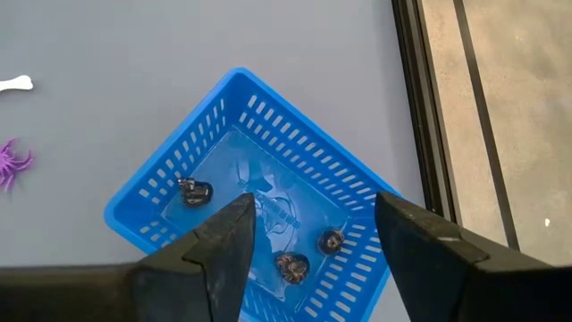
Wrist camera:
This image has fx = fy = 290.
I need to know which is nearer the camera, the spot at pixel (416, 48) or the spot at pixel (507, 216).
The spot at pixel (416, 48).
distance from camera to the spot at pixel (332, 80)? Give it in centimetres.
Approx. 26.1cm.
Please determine how far apart the spot at pixel (382, 81) and the spot at pixel (233, 309) are. Give it in centimetres.
Approx. 25.4cm.
Tell me whether the spot at pixel (382, 81) is closer to the camera than the spot at pixel (233, 309).
No.
which of the spot at pixel (380, 126) and the spot at pixel (237, 100) does the camera see from farther away
The spot at pixel (380, 126).
